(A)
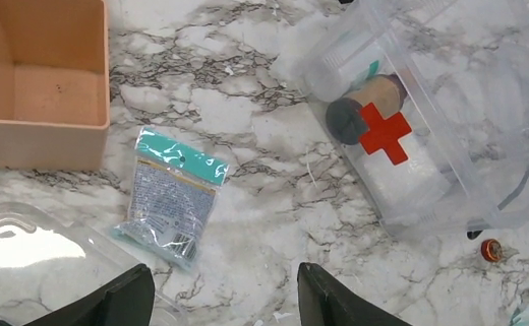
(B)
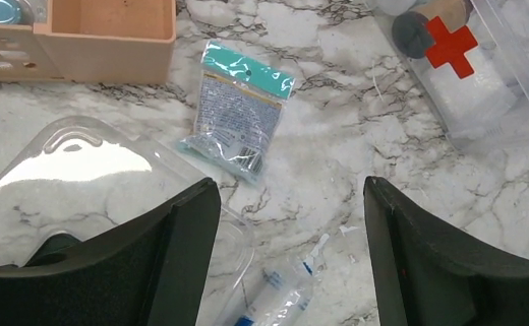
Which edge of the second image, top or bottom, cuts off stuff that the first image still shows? top
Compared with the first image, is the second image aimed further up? no
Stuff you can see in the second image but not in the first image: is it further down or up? down
